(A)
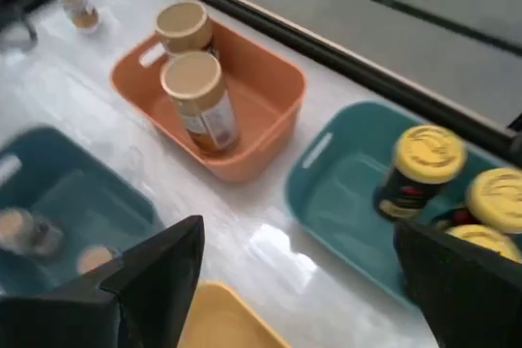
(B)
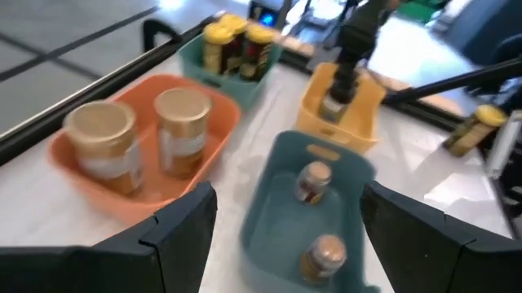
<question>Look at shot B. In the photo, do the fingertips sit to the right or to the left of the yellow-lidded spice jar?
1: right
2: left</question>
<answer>1: right</answer>
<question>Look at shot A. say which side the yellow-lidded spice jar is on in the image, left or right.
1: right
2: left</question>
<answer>1: right</answer>
